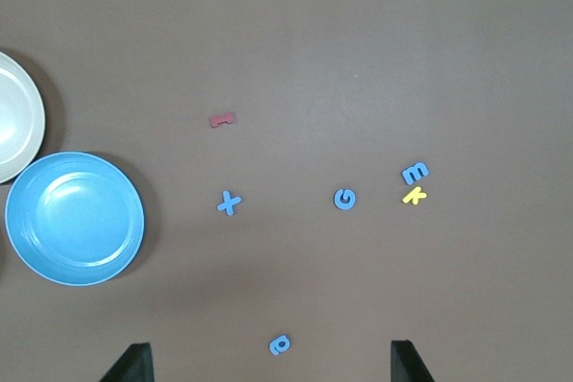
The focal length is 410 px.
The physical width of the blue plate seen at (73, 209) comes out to 193 mm.
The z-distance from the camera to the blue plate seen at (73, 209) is 599 mm.
